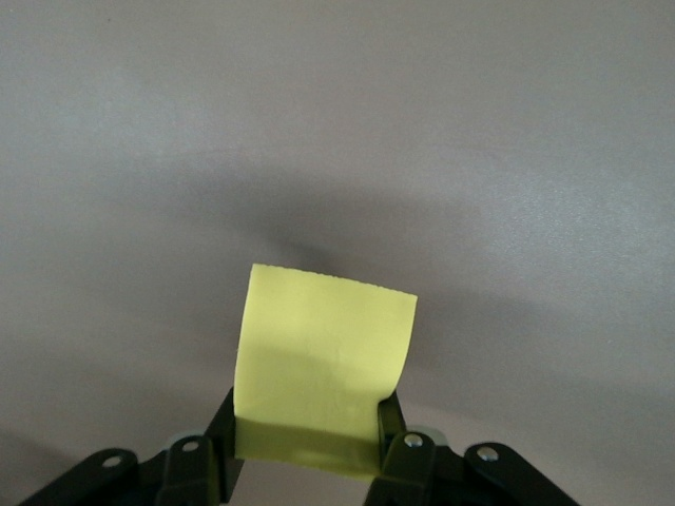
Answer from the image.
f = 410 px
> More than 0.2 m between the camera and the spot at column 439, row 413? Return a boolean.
true
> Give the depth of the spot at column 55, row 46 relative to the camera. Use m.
Seen from the camera, the spot at column 55, row 46 lies at a depth of 0.289 m.
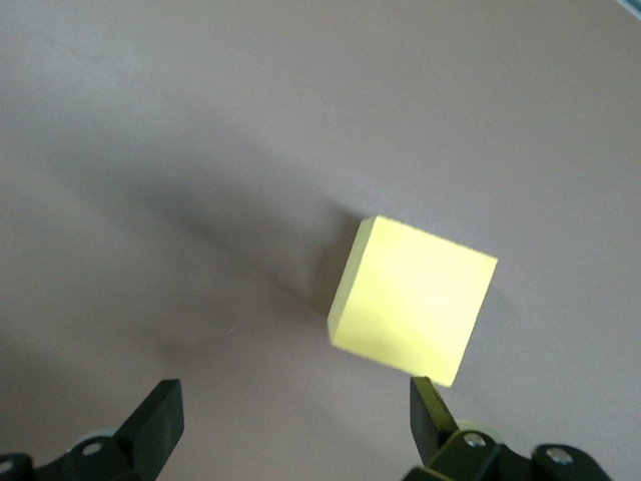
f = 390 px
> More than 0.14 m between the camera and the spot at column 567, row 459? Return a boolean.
false
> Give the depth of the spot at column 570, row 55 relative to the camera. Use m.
Seen from the camera, the spot at column 570, row 55 lies at a depth of 0.235 m.
